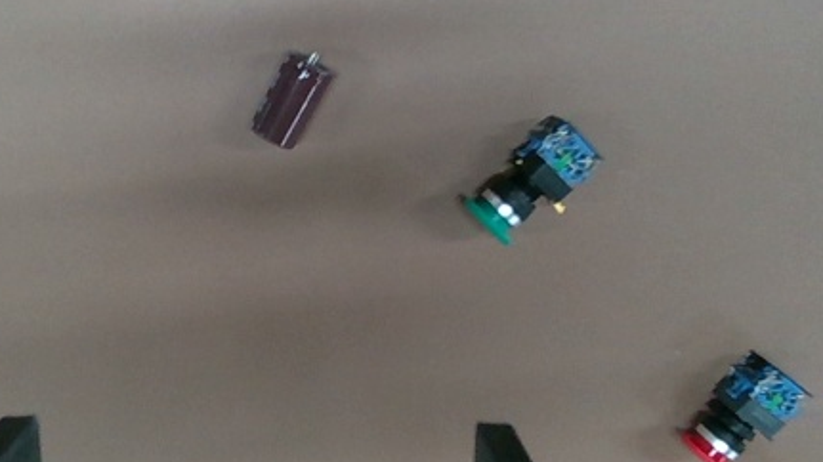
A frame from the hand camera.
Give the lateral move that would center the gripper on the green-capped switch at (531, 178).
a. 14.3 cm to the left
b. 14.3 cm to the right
b. 14.3 cm to the right
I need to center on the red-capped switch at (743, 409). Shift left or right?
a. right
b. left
a. right
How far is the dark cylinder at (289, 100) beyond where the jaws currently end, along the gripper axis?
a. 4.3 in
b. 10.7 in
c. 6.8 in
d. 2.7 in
b. 10.7 in
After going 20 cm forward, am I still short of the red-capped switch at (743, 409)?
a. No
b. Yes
b. Yes
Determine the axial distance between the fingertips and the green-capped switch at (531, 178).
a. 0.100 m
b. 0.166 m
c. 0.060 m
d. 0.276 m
d. 0.276 m
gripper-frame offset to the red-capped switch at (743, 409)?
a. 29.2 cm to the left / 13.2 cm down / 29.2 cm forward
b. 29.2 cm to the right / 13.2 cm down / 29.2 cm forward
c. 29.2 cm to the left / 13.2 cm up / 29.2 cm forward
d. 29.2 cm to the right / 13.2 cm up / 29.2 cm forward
b. 29.2 cm to the right / 13.2 cm down / 29.2 cm forward
